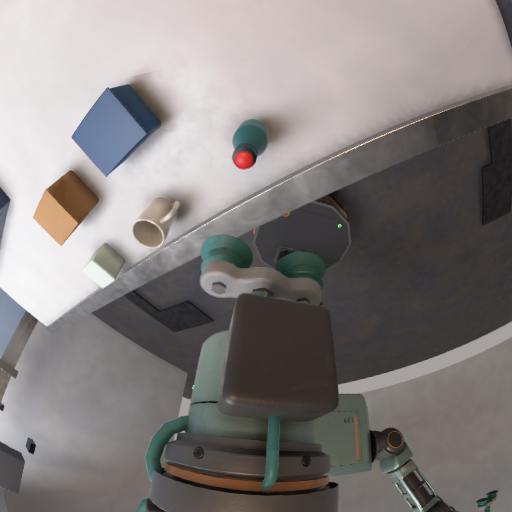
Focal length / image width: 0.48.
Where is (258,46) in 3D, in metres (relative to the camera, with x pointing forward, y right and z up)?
(0.311, 0.004, 0.352)

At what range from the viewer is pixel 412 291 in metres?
1.972

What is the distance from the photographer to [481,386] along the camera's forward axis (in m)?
2.687

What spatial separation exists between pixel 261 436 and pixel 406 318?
9.227 ft

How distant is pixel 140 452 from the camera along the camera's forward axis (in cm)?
237.5

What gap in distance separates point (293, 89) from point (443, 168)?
4.624 feet

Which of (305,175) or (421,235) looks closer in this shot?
(305,175)

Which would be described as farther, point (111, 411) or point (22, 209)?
point (111, 411)

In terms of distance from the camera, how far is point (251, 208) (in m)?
0.519

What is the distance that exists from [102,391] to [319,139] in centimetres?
349.2

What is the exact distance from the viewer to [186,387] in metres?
4.508

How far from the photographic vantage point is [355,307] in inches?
85.42

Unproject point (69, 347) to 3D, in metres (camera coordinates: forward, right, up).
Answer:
(2.296, -2.296, -1.126)

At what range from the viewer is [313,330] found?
71 millimetres

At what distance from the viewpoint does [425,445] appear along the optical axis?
268.6 centimetres

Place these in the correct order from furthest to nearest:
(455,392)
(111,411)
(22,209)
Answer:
(455,392) → (111,411) → (22,209)

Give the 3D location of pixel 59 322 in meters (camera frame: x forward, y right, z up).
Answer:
(1.095, -1.152, -0.390)

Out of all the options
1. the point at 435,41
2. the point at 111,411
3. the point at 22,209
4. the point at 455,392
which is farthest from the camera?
the point at 455,392

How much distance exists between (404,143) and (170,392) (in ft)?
13.470

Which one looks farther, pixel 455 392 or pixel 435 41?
pixel 455 392

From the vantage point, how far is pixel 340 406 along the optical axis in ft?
2.052

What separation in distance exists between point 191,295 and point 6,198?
5.916ft

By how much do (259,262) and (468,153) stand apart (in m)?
1.698
